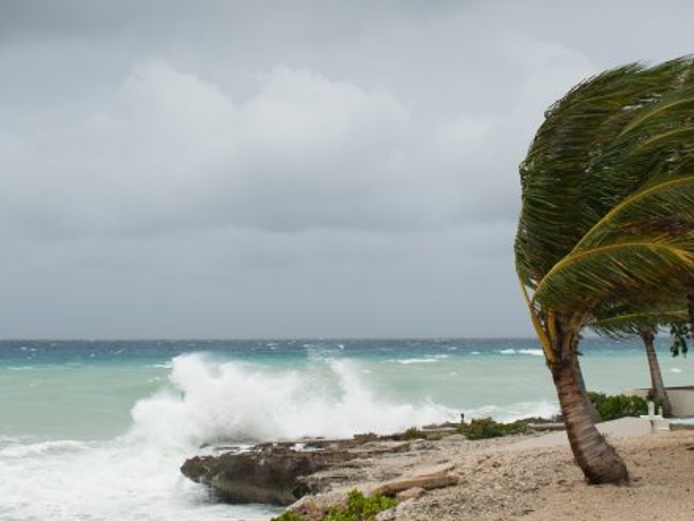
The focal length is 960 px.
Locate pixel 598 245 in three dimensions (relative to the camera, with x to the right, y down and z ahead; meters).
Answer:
(2.90, -0.17, 11.36)

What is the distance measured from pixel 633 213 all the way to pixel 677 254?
117cm

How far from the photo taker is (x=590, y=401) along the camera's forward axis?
82.3ft

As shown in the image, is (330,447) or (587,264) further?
(330,447)

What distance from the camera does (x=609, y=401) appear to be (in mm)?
25201

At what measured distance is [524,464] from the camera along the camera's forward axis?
14699 mm

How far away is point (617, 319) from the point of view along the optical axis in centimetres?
1706

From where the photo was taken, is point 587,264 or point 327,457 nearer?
point 587,264

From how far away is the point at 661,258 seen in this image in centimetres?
1085

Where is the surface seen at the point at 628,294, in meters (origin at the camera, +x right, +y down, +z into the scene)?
(3.49, 0.42, 12.23)

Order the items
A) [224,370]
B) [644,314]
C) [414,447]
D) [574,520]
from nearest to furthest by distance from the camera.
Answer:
[574,520], [644,314], [414,447], [224,370]

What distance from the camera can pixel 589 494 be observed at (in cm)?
1175

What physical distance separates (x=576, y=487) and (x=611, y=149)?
425 centimetres

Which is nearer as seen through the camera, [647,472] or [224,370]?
[647,472]

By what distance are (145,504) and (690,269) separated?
12508 millimetres

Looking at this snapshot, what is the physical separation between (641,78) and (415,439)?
13408mm

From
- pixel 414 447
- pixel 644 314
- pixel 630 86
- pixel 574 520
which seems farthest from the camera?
pixel 414 447

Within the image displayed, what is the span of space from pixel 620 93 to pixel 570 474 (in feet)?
16.7

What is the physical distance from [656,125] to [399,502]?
227 inches

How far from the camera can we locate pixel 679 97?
497 inches

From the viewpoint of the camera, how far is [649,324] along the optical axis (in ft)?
60.7

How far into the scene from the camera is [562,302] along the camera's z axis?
1144cm

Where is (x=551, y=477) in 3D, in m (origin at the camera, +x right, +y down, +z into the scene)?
(2.75, 2.93, 13.26)
